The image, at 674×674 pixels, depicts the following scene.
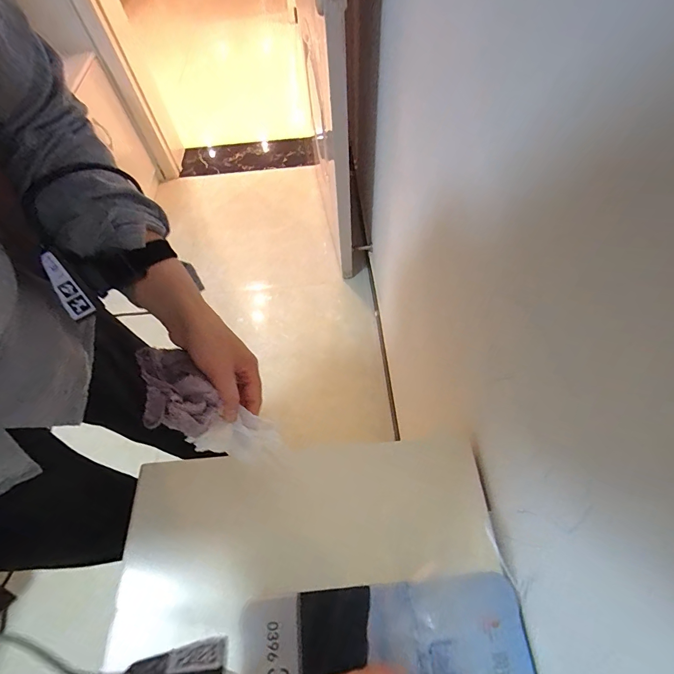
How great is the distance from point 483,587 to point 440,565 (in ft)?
0.16

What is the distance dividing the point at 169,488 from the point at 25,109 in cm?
41.6

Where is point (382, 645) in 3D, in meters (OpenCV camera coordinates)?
(0.047, 0.319, 0.380)

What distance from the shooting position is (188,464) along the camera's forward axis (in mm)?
494

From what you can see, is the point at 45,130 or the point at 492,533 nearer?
the point at 45,130

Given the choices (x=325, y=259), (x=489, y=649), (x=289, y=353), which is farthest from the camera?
(x=325, y=259)

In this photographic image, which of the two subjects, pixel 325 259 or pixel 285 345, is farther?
pixel 325 259

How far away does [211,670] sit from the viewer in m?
0.28

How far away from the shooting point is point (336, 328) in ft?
4.75

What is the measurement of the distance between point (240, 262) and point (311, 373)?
0.68 metres

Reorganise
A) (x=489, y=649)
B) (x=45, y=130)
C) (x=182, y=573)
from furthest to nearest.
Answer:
(x=182, y=573), (x=489, y=649), (x=45, y=130)

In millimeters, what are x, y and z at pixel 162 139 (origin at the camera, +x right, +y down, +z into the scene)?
(-866, -984, 1826)

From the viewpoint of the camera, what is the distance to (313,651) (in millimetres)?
388

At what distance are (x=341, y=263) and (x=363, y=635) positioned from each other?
51.89 inches

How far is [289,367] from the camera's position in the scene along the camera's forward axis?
1372 mm

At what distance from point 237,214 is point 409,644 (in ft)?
5.90

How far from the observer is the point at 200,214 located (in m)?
1.81

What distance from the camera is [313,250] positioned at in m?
1.68

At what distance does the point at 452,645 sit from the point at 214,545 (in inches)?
11.17

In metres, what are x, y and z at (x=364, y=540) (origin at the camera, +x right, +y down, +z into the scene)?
(0.035, 0.253, 0.456)

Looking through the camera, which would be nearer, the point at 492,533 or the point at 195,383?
the point at 195,383

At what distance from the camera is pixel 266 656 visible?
15.25 inches

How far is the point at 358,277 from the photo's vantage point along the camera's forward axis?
1556 millimetres
